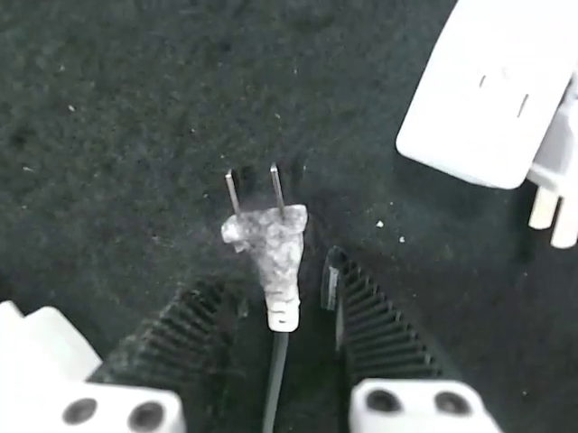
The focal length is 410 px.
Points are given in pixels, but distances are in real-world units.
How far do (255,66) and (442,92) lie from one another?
0.05 m

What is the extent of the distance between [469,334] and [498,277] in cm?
2.2

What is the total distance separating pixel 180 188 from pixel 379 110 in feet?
0.20

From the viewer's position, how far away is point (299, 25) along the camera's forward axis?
111 millimetres

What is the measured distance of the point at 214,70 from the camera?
0.369 ft

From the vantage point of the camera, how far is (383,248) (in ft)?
0.42

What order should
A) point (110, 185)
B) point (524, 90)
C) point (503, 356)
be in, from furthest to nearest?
1. point (503, 356)
2. point (110, 185)
3. point (524, 90)

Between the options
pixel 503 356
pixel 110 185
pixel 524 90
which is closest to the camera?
pixel 524 90

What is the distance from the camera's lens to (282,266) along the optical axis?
0.12 m

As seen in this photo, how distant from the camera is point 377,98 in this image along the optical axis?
11.6cm

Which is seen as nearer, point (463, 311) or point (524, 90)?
point (524, 90)

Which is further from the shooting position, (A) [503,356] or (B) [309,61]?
(A) [503,356]

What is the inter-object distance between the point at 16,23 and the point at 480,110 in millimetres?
120

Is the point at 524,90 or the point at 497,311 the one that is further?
the point at 497,311

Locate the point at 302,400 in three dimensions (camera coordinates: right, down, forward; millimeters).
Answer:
(7, 65, 141)

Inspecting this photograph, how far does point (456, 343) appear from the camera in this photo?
13.8 cm

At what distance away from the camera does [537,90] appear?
97 mm

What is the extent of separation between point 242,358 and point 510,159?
9.9 cm

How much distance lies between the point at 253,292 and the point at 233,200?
0.097 feet

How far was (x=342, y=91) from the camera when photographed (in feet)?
0.38

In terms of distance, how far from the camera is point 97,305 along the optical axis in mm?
129

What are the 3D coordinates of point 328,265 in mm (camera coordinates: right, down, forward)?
(14, 17, 129)

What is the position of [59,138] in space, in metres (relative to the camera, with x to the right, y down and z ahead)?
(-0.063, -0.020, 0.115)
